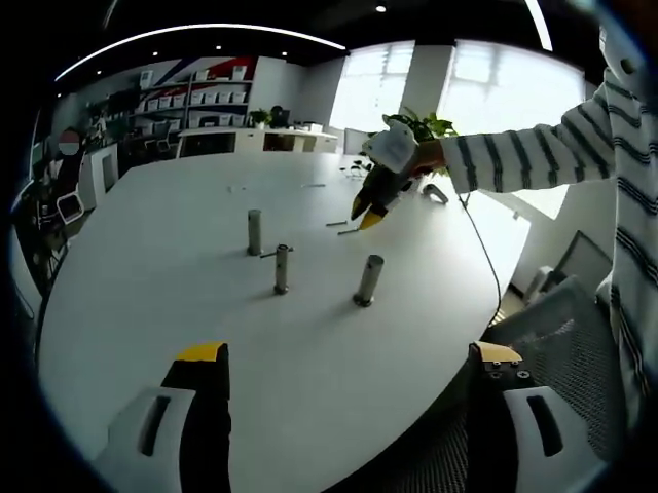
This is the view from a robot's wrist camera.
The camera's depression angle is 32°.
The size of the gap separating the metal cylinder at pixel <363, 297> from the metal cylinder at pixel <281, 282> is 85 millimeters.
